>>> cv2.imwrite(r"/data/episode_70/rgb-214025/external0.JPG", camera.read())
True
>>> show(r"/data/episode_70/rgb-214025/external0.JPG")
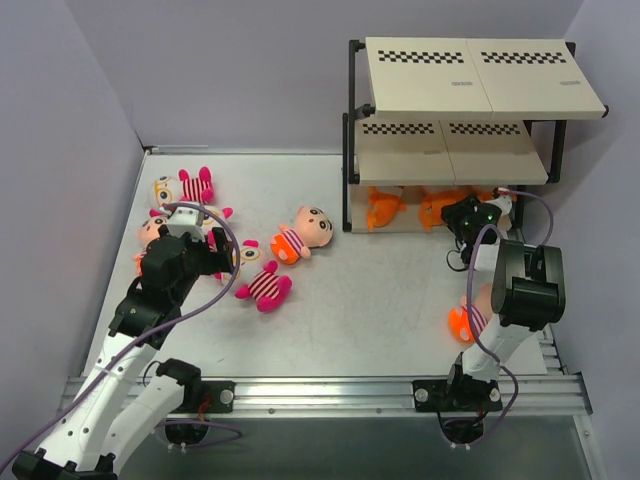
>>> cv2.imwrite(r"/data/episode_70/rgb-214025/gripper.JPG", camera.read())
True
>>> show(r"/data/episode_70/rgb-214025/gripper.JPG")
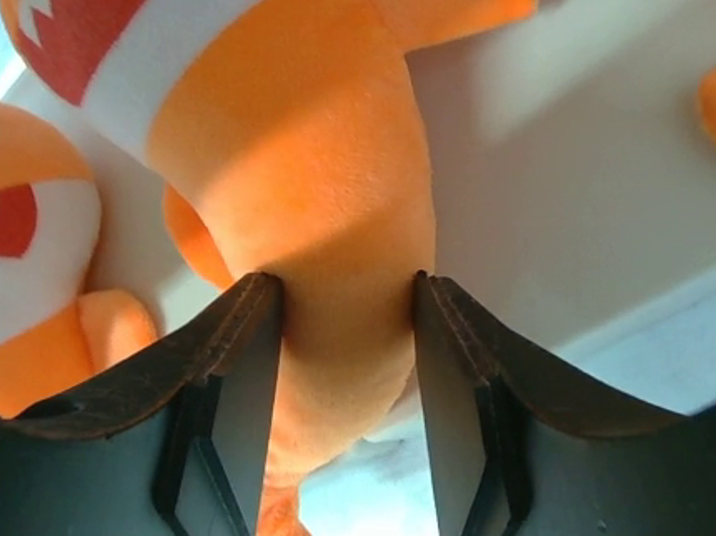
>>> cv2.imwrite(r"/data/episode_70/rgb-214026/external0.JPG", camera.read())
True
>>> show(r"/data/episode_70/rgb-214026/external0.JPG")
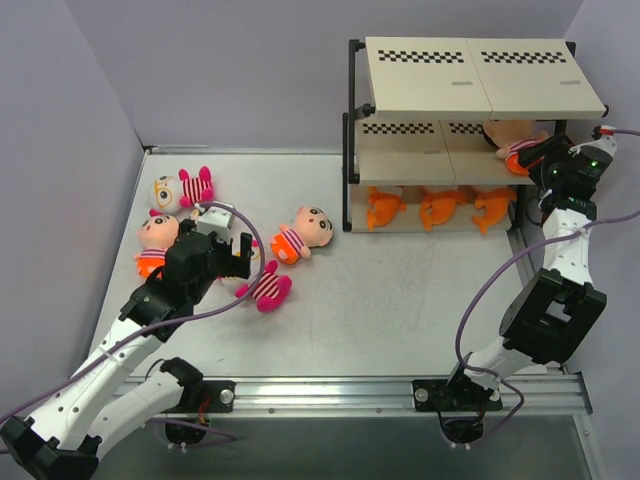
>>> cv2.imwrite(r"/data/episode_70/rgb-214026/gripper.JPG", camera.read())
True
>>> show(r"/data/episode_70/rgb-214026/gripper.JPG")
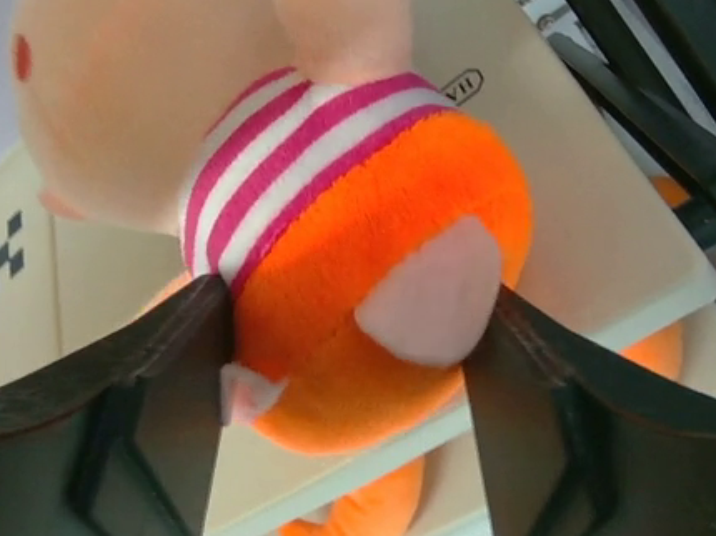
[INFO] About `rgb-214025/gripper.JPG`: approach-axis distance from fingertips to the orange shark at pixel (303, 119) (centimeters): 1.6
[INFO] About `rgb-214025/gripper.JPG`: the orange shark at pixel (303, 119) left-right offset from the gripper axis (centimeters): 0.6 left
